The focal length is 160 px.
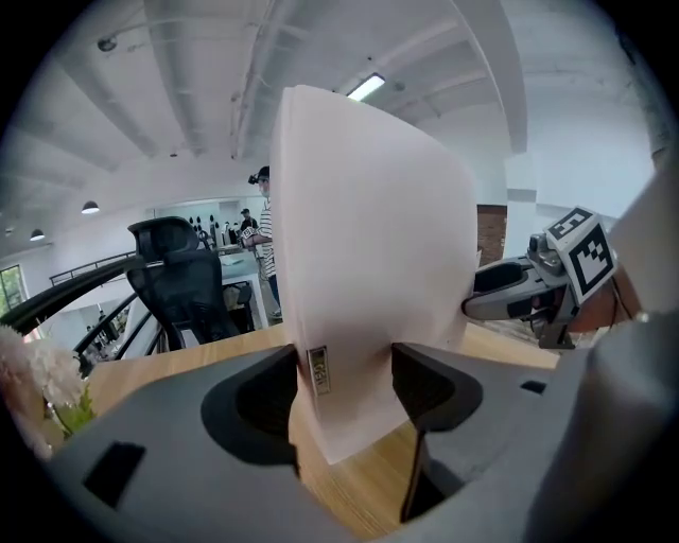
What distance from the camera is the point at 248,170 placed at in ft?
14.384

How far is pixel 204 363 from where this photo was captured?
30.2 centimetres

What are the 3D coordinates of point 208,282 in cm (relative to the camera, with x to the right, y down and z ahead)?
(-58.8, 6.8, 58.9)

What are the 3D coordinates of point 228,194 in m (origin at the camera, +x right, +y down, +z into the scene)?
(-3.663, -2.374, 4.317)

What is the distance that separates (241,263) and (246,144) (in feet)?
14.571

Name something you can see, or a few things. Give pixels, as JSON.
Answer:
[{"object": "box", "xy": [371, 245]}]

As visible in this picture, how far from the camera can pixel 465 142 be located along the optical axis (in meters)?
1.811

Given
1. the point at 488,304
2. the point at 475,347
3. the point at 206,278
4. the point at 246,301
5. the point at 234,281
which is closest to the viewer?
the point at 488,304

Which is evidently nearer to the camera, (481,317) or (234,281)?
(481,317)

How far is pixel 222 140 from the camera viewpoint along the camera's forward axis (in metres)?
3.022

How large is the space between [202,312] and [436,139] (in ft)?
12.508

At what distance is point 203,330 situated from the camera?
64.5 cm

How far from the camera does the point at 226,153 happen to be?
3738mm

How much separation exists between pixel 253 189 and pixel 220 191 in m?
1.087

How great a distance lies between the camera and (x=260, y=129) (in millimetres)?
2918

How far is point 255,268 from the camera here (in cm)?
122.2

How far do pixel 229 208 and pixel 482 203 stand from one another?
7042mm

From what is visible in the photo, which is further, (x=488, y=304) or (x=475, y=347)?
(x=475, y=347)
